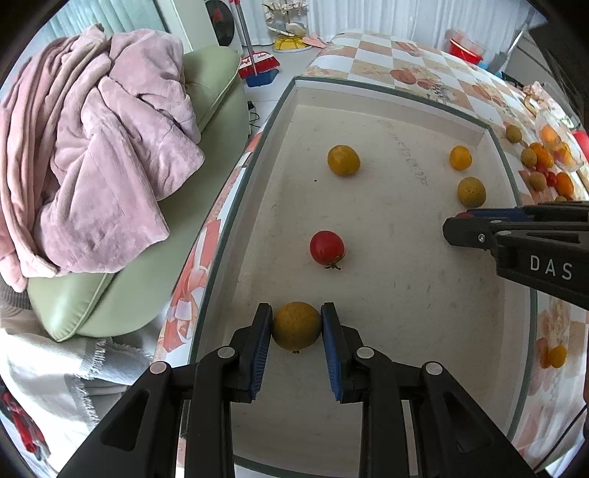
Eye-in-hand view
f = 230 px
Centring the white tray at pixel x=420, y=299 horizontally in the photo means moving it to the left.
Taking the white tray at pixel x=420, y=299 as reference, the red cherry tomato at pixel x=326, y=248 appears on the left side in the photo.
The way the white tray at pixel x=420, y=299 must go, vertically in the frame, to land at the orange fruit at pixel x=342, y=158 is up.
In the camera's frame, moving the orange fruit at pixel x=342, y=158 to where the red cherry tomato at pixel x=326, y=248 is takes 1.5 cm left, 6.2 cm down and 2.1 cm back.
